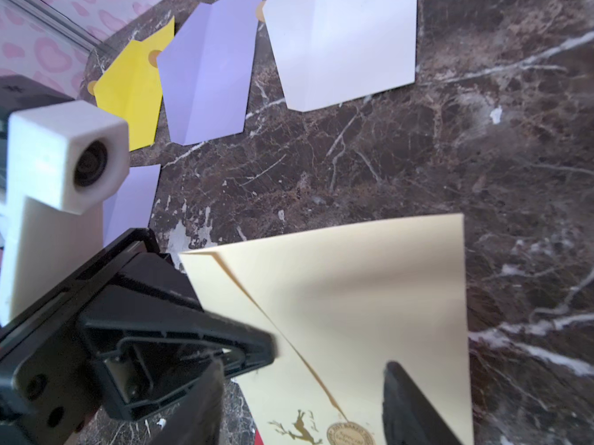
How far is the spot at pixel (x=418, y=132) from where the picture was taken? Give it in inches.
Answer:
It's 9.3in away.
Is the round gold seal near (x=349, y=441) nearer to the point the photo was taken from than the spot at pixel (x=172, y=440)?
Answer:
No.
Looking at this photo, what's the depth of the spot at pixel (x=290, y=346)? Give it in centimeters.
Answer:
The spot at pixel (x=290, y=346) sits about 13.0cm away.
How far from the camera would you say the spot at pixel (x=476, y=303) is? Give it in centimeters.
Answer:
That's 19.3cm.
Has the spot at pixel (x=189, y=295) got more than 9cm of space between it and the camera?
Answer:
Yes.
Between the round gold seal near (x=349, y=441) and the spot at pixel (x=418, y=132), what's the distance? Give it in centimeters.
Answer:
Approximately 20.3cm.
